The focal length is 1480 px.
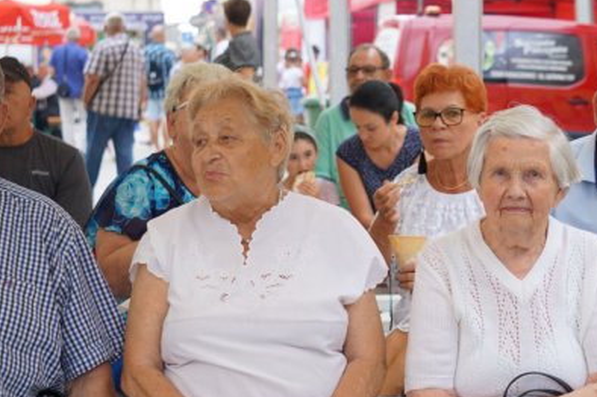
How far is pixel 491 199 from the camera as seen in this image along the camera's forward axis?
11.9 ft

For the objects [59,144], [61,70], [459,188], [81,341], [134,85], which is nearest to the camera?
[81,341]

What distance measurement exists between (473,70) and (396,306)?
100cm

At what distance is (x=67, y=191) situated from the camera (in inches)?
243

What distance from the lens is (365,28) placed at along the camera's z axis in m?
26.5

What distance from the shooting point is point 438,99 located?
4.96 metres

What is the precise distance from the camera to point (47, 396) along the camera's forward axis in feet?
12.1

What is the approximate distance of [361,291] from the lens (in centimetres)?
367

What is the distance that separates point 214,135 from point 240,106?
0.10 metres

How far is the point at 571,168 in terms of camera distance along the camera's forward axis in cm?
363

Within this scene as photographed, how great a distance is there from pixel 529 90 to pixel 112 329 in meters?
12.1

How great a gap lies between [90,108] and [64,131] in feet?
21.3

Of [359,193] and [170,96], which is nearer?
[170,96]

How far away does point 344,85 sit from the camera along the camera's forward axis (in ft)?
35.7

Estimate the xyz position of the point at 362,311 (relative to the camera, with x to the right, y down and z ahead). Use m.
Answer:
(0.16, 0.28, 3.68)

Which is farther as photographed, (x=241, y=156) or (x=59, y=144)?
(x=59, y=144)

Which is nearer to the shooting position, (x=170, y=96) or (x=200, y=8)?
(x=170, y=96)

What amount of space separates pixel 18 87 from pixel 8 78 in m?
0.06

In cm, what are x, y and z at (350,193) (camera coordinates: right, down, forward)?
(24, -2, 666)

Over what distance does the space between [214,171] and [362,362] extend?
61 cm

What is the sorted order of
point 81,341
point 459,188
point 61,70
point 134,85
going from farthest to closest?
point 61,70 → point 134,85 → point 459,188 → point 81,341

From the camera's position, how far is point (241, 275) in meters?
3.67

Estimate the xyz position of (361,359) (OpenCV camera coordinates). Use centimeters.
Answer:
(16, 40, 366)
